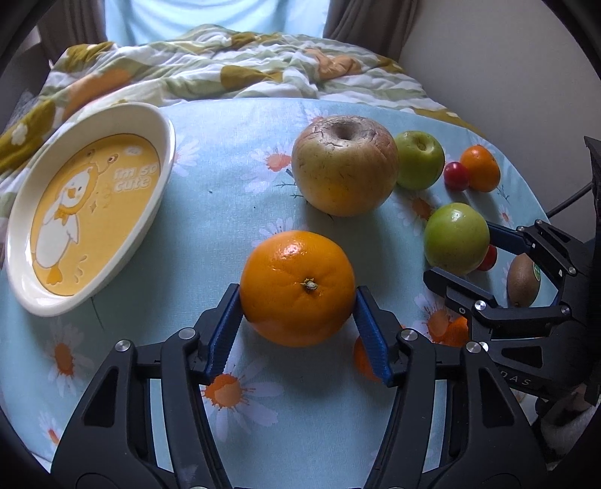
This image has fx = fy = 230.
Q: Of the large brownish apple seen at x=343, y=166 and point x=448, y=135, which sits deeper in the scene? Use a full sentence.
A: When the large brownish apple seen at x=343, y=166 and point x=448, y=135 are compared by camera distance, the farther is point x=448, y=135.
Q: If I'm looking through this camera, how far away is the light blue daisy cloth seen at x=233, y=157? [cm] Use a full sentence.
A: The light blue daisy cloth seen at x=233, y=157 sits 18.1 cm from the camera.
Q: Check which of point x=188, y=164 and point x=195, y=327 is farther from the camera. Use a full sentence.
A: Of point x=188, y=164 and point x=195, y=327, the one with the larger depth is point x=188, y=164.
Q: Of point x=145, y=82 and point x=390, y=322, which is a longer way from the camera? Use a full sentence.
A: Comparing point x=390, y=322 and point x=145, y=82, the more distant object is point x=145, y=82.
